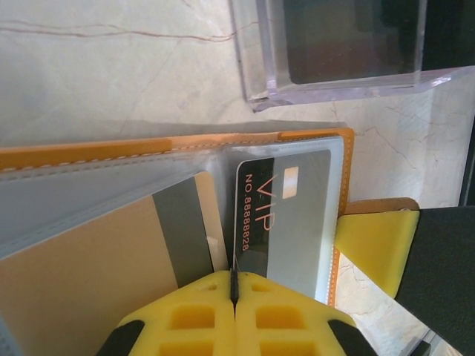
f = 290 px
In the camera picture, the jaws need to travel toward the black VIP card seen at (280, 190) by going up.
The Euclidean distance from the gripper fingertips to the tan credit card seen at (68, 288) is five centimetres.
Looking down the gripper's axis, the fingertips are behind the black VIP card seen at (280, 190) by two centimetres.
